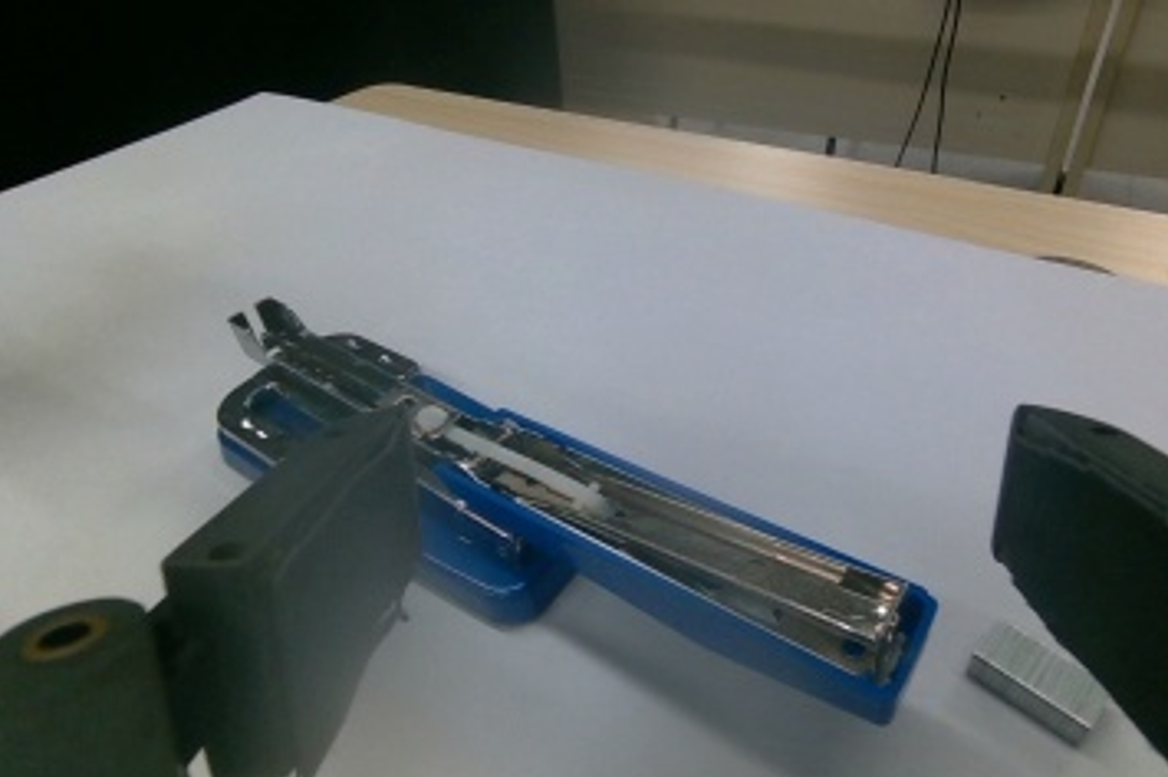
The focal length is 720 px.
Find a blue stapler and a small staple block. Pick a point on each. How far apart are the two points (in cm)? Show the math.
Blue stapler: at (544, 511), depth ≈ 15.9 cm
Small staple block: at (1034, 679), depth ≈ 14.6 cm
Offset in the image plane ≈ 10.8 cm
Depth offset = 15.9 - 14.6 = 1.3 cm
Total distance = sqrt(offset in the image plane^2 + depth offset^2) = sqrt(10.8^2 + 1.3^2) = 10.9 cm
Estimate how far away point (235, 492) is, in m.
0.22
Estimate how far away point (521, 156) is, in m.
0.39
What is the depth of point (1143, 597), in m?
0.07
